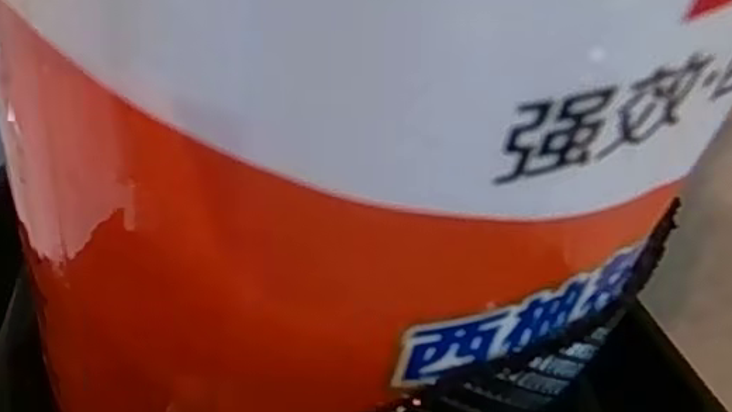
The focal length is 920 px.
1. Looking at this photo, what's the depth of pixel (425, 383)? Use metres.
0.075 m
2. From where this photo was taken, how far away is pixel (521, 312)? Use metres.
0.073 m
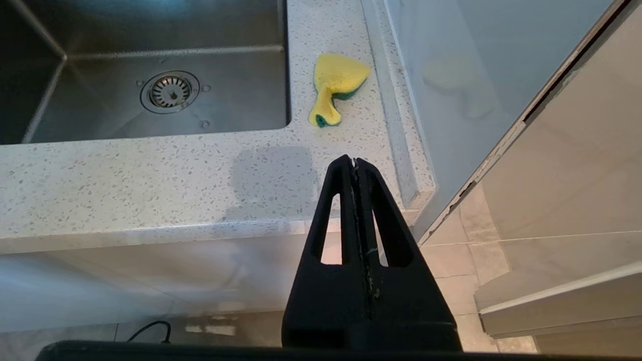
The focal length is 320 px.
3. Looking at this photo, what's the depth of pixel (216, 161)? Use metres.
0.308 m
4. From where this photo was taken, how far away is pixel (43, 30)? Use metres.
0.466 m
